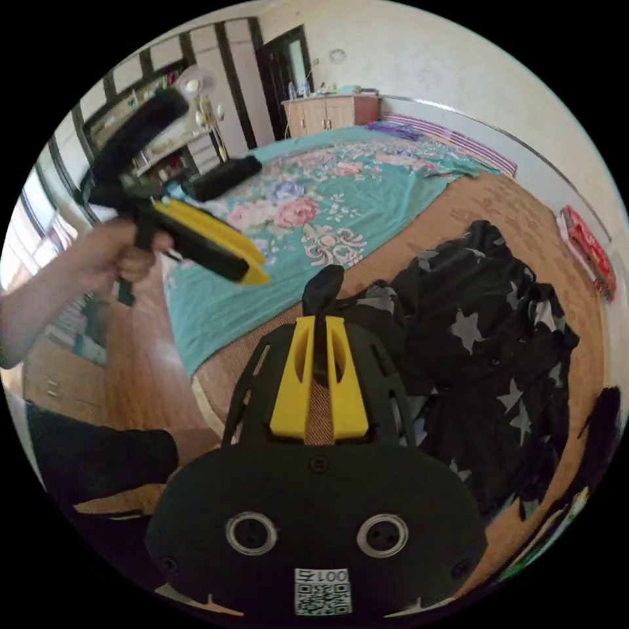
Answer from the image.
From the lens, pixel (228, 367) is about 23 centimeters away.
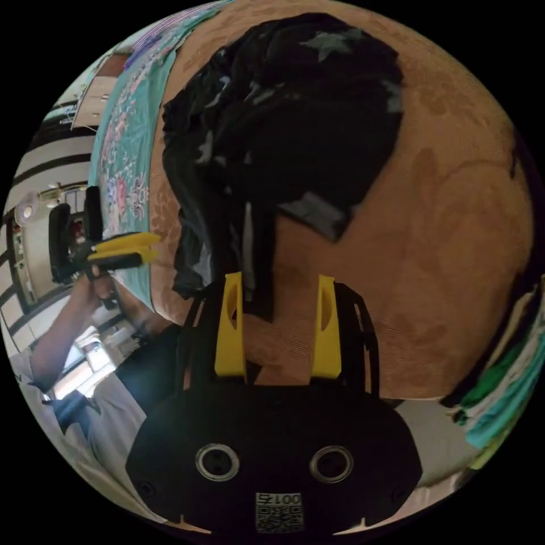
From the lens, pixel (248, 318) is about 26 centimeters away.
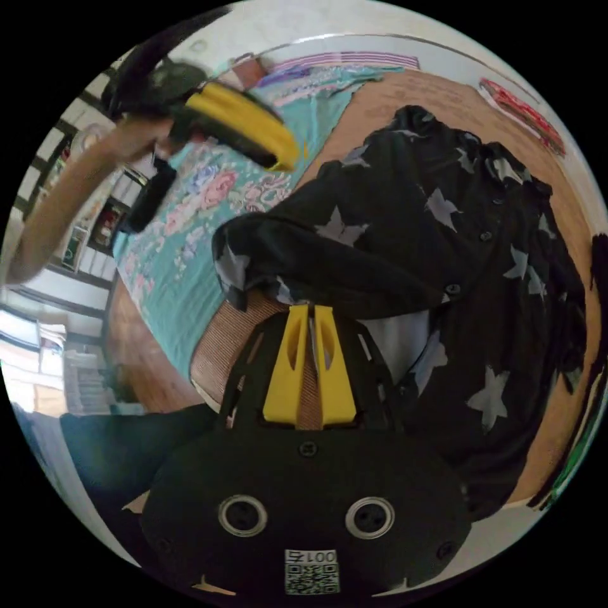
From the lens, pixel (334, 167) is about 23 centimeters away.
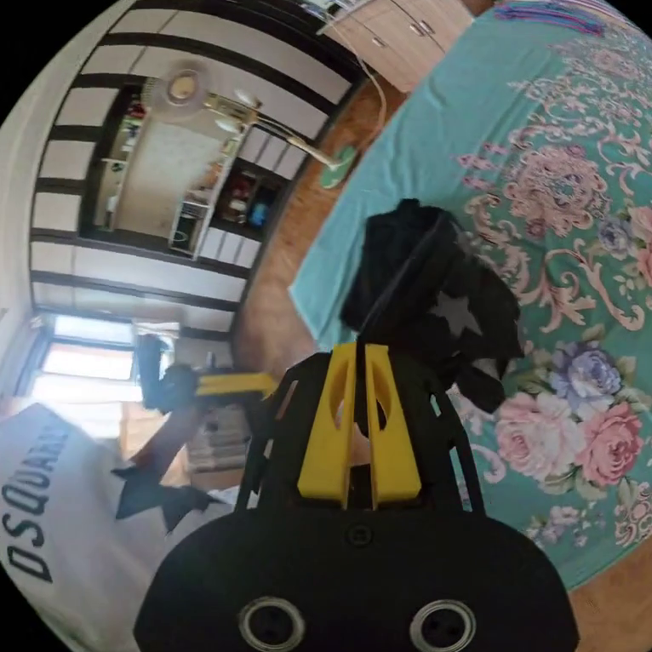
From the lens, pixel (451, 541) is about 3 centimeters away.
